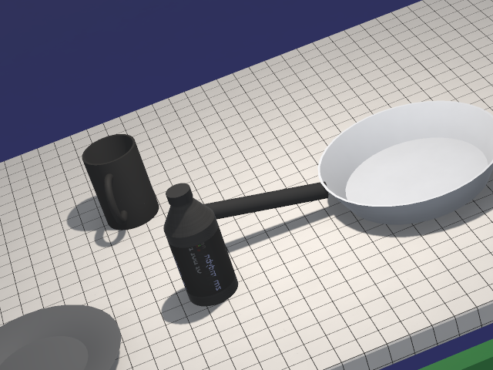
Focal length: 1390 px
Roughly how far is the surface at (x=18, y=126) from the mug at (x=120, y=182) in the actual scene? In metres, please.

2.21 metres.

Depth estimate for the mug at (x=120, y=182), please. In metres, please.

1.84 metres.

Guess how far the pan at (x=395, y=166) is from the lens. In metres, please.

1.82 metres.

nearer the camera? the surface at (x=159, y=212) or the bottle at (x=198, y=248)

The bottle at (x=198, y=248).

